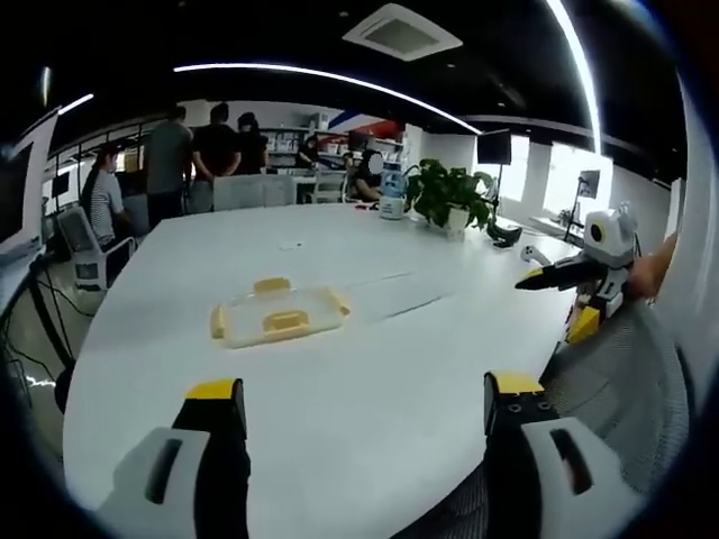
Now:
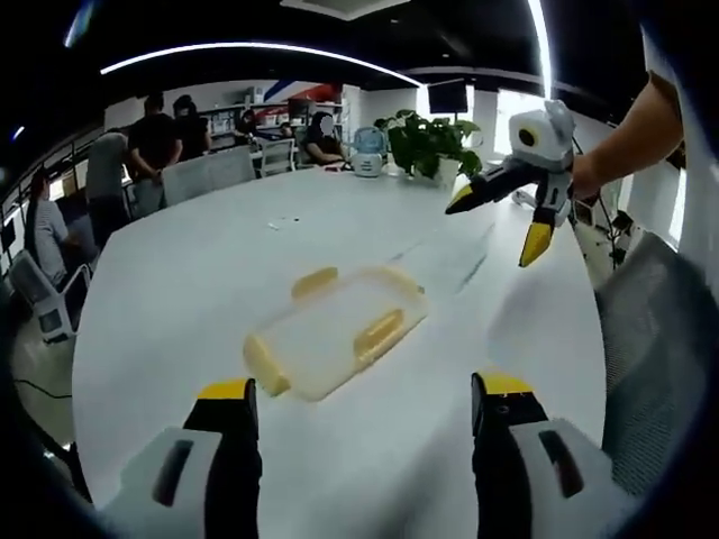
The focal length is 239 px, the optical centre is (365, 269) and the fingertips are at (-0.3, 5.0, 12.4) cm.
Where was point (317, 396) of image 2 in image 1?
[234, 346]
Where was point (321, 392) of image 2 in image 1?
[237, 344]
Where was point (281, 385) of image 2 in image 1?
[218, 332]
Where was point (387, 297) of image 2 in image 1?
[318, 308]
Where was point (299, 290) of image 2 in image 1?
[259, 288]
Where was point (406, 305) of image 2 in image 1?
[322, 315]
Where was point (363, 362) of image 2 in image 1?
[269, 336]
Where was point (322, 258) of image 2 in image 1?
[295, 274]
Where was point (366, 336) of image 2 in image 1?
[271, 319]
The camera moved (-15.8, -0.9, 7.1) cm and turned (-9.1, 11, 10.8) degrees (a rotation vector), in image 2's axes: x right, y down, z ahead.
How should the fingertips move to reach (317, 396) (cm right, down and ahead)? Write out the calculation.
Same point in image 1: (234, 346)
Lens distortion: too large to triangulate
Depth ≈ 17.0 cm
Right of the camera ≈ -3.8 cm
Down from the camera ≈ 10.3 cm
Offset = (right, down, depth) - fingertips = (-3.8, 10.3, 17.0) - (-0.3, 5.0, 12.4) = (-3.5, 5.3, 4.6) cm
Is that point where the fingertips would close? no
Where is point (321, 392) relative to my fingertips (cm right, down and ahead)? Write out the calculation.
Same point in image 1: (237, 344)
Lens distortion: too large to triangulate
Depth ≈ 17.4 cm
Right of the camera ≈ -3.5 cm
Down from the camera ≈ 10.1 cm
Offset = (right, down, depth) - fingertips = (-3.5, 10.1, 17.4) - (-0.3, 5.0, 12.4) = (-3.2, 5.1, 5.0) cm
Is that point where the fingertips would close? no
